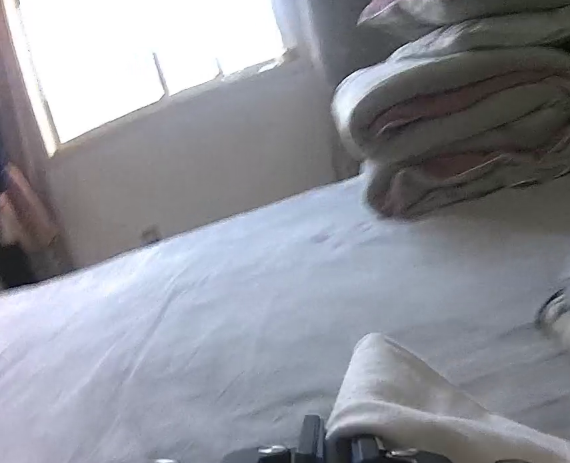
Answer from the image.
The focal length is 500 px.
> How far into the scene is pixel 423,242, counting from the camera? Answer in a sentence.
The distance between the lens and pixel 423,242 is 0.70 m.
> How far into the scene is pixel 77,376, counting from the camera? Answer in a sentence.
The distance between the lens and pixel 77,376 is 0.64 m.
> How far into the scene is pixel 272,42, counting from the camera? Answer in a sentence.
The distance between the lens and pixel 272,42 is 2.34 m.
